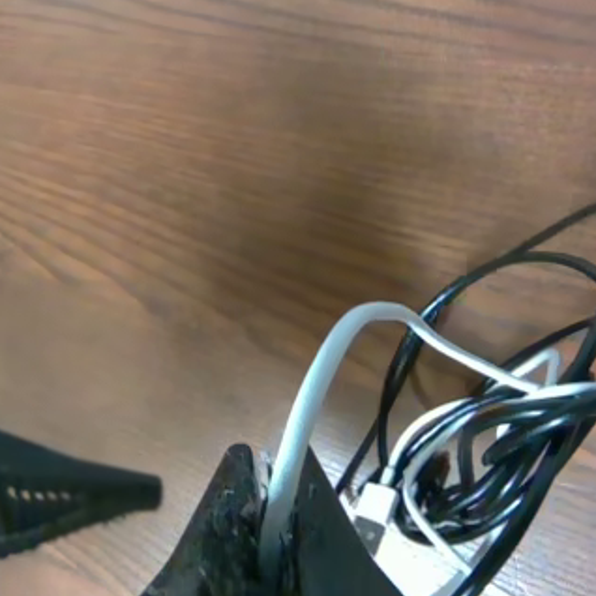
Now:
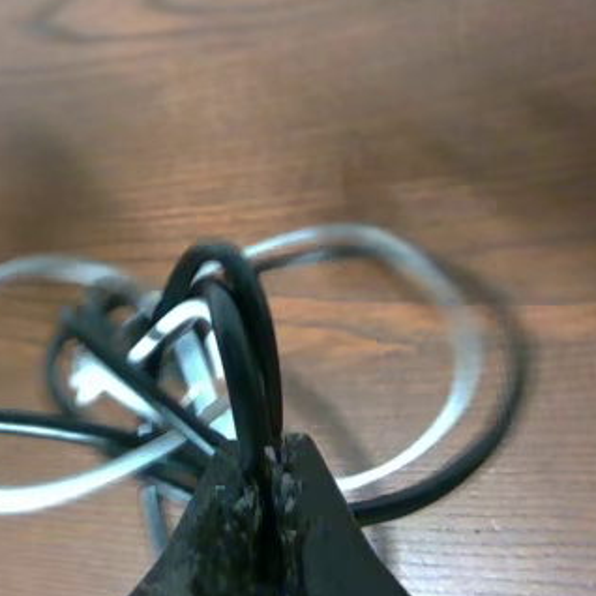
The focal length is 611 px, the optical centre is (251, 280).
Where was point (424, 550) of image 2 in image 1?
out of view
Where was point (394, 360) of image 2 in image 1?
out of view
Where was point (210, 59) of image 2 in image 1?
[496, 63]
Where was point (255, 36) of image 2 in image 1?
[560, 52]
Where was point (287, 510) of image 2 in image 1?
on the gripper
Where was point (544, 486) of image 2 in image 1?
out of view
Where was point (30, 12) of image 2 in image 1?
out of view
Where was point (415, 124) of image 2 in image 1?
out of view
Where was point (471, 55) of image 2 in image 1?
out of view
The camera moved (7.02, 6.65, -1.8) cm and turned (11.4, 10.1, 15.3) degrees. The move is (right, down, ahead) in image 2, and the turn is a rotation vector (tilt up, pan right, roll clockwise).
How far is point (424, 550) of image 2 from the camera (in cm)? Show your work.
In image 1: out of view, so can't triangulate
Estimated depth ≈ 27.9 cm
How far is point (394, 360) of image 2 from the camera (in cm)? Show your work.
In image 1: out of view, so can't triangulate
Estimated depth ≈ 30.2 cm
